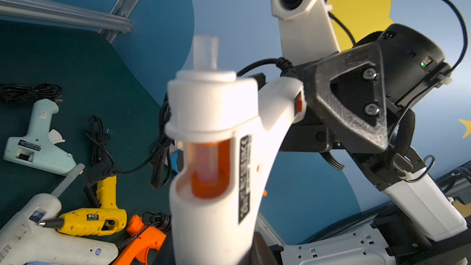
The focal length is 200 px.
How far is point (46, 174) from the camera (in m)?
0.332
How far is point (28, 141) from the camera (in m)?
0.317
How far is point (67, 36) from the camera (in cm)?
53.3
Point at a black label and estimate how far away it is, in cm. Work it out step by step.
Location: (246, 141)
Endpoints: (243, 218), (245, 135)
Size in the image = √((245 - 243)² + (218 - 135)²) = 83 px
Physical size ≈ 2.7 cm
Depth = focal length · physical size / size in the image = 200 · 2.7 / 83 = 6.5 cm
